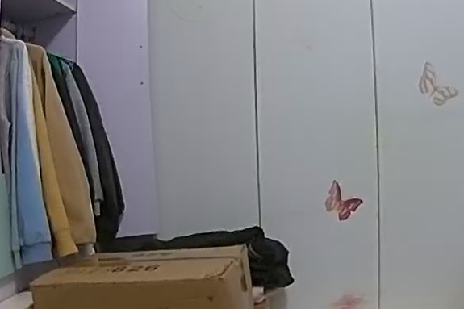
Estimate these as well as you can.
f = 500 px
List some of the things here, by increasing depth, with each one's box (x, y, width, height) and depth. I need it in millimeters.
- hanging jacket: [27, 44, 70, 213]; 1157 mm
- black garment: [99, 226, 195, 64]; 1417 mm
- black garment: [68, 61, 57, 187]; 1435 mm

